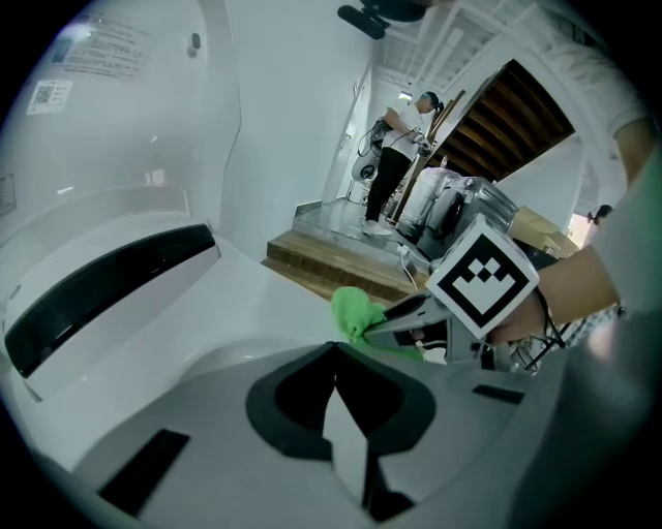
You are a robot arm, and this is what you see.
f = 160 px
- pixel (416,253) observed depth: 142 centimeters.
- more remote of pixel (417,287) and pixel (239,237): Pixel (417,287).
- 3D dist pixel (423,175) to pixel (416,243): 101 centimeters.
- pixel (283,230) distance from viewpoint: 110 centimeters.
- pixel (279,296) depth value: 23 centimeters.
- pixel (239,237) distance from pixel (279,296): 55 centimeters.
